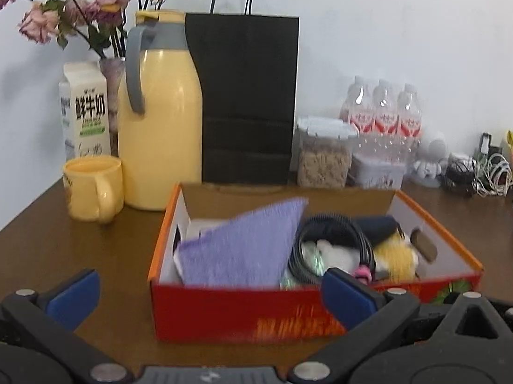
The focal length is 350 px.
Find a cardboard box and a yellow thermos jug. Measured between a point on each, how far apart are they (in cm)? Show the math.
Cardboard box: pixel (189, 314), depth ≈ 27.4 cm
Yellow thermos jug: pixel (160, 100), depth ≈ 49.8 cm
Offset across the image ≈ 23.9 cm
Depth offset = 49.8 − 27.4 = 22.4 cm
Straight-line distance = √(offset across the image² + depth offset²) = √(23.9² + 22.4²) = 32.8 cm
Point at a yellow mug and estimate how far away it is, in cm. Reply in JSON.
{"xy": [93, 180], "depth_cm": 48.2}
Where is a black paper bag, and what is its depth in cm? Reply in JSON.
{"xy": [243, 56], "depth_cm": 61.0}
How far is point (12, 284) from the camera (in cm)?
35.2
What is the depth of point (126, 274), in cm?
39.1
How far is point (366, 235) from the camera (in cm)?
34.3
